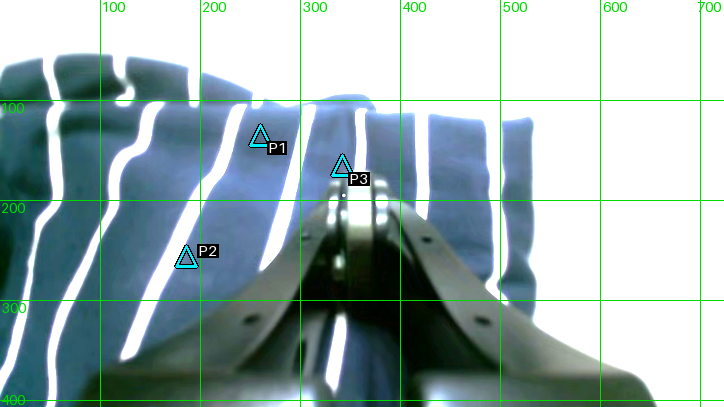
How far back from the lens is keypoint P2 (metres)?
0.134
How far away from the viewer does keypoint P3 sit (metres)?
0.145
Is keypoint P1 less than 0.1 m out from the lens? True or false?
false
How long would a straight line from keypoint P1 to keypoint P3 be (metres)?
0.043
